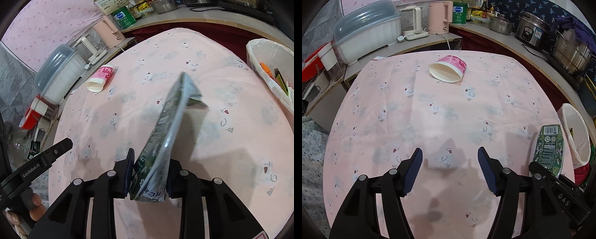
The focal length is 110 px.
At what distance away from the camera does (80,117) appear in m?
0.300

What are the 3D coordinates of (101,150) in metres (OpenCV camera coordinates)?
(-0.085, 0.048, 0.192)

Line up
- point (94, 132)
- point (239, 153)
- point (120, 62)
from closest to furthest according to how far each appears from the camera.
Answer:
point (239, 153), point (94, 132), point (120, 62)

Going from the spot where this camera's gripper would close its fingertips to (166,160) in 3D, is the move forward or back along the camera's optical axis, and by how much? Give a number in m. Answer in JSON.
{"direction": "back", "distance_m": 0.050}

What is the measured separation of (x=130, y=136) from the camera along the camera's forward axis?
0.570ft

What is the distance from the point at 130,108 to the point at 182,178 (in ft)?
0.519

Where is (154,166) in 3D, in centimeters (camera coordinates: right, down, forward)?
(0.5, 3.0, 7.6)

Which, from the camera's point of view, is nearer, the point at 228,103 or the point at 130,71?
the point at 228,103

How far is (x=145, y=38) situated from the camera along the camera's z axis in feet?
2.126

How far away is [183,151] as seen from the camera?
12.6 cm

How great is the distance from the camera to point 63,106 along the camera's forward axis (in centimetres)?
56.4

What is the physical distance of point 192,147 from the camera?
0.122m

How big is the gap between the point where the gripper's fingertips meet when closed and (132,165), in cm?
3.6

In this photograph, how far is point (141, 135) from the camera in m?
0.164

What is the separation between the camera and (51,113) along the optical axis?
1.863ft

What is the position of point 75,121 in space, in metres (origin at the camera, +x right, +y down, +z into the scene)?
(-0.231, -0.008, 0.312)

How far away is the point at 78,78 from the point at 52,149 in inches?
28.75

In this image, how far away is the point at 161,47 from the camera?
26.5 centimetres

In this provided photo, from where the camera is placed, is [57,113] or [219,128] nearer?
[219,128]

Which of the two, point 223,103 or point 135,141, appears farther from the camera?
point 135,141

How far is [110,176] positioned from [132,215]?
92 mm

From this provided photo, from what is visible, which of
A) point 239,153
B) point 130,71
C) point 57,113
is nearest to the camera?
point 239,153

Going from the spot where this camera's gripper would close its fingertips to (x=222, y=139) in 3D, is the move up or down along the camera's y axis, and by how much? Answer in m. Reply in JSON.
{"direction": "up", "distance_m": 0.019}

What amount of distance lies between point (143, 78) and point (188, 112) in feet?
0.446

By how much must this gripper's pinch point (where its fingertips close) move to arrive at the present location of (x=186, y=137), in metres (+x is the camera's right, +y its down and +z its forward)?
(0.045, -0.019, 0.002)

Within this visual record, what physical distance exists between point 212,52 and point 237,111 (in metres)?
0.146

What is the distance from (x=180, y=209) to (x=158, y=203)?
0.027m
